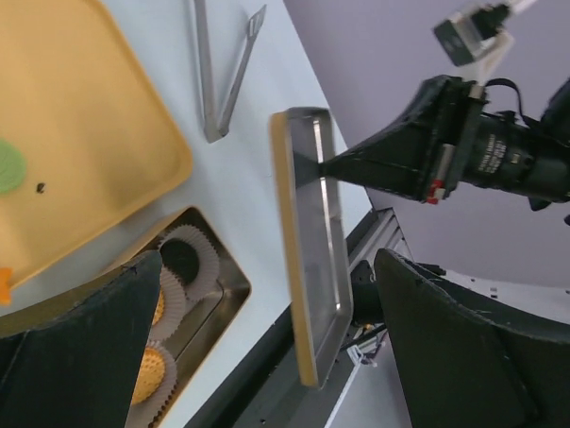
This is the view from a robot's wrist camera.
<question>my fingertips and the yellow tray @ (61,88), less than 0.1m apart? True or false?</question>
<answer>false</answer>
